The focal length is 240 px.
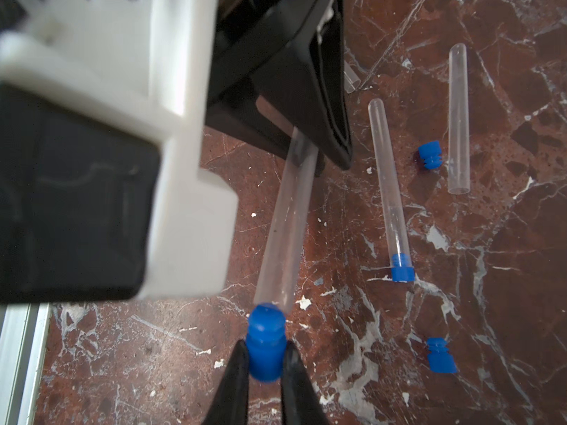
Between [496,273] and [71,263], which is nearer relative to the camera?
[71,263]

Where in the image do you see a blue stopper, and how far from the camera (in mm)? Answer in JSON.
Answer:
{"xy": [265, 349], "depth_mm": 83}

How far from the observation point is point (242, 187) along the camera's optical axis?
224 millimetres

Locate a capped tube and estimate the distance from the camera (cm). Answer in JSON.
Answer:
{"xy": [387, 176], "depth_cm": 22.0}

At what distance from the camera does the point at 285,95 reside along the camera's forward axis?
0.294ft

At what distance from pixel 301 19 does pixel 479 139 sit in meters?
0.24

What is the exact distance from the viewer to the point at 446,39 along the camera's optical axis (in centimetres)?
27.3

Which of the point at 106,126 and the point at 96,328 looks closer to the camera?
the point at 106,126

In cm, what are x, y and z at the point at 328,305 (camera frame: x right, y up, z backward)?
(3.6, -7.1, -20.0)

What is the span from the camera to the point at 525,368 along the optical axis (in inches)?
7.64

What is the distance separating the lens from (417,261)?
211 mm

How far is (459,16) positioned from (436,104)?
0.11 m

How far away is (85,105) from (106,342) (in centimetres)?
22.3

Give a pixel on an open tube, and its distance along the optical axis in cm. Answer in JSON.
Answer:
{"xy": [459, 117], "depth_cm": 24.0}

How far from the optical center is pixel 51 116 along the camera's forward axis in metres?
0.03

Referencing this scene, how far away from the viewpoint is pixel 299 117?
101mm

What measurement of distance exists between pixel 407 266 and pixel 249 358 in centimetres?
15.8

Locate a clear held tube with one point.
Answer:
(283, 236)

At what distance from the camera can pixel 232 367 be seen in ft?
0.25

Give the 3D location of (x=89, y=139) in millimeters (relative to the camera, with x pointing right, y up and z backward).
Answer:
(-33, 11, -38)

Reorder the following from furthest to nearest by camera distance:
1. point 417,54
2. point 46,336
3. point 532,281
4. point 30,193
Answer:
point 417,54
point 532,281
point 46,336
point 30,193
